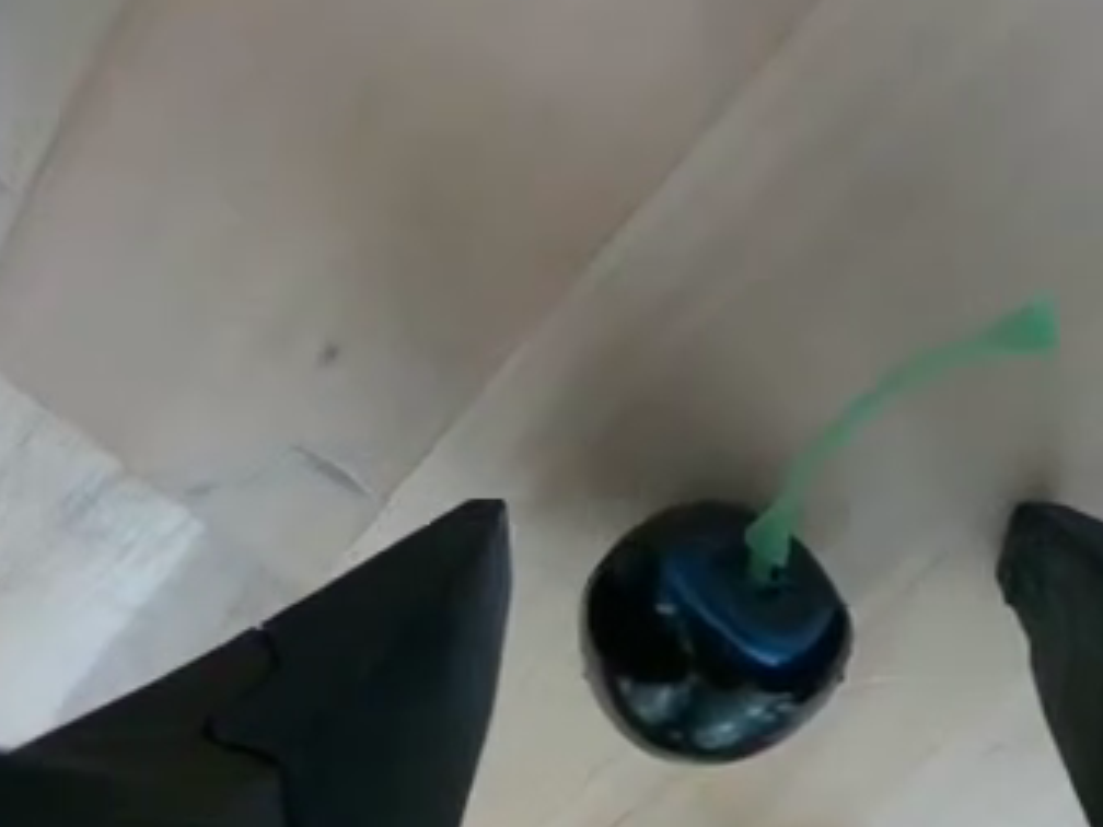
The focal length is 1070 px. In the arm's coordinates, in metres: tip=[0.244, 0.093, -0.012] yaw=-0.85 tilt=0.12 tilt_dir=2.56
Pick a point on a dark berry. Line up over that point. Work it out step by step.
Dark berry: pixel (717, 635)
Spot straight below the gripper: (748, 549)
Error right in the picture: about -0.002 m
Error up in the picture: about -0.004 m
Picture right, in the arm's axes = (cos(yaw), sin(yaw)) = (cos(-0.85), sin(-0.85)) = (0.660, -0.751)
Picture up, in the arm's axes = (-sin(yaw), cos(yaw)) = (0.751, 0.660)
Move = error right * picture right + error up * picture up = -0.002 * (0.660, -0.751) + (-0.004) * (0.751, 0.660) = (-0.004, -0.001) m
New position = tip + move = (0.244, 0.093) + (-0.004, -0.001) = (0.240, 0.092) m
Distance to move = sqrt((-0.004)^2 + (-0.001)^2) = 0.004 m
Already lined up (within 0.02 m)? 0.004 < 0.02, so yes
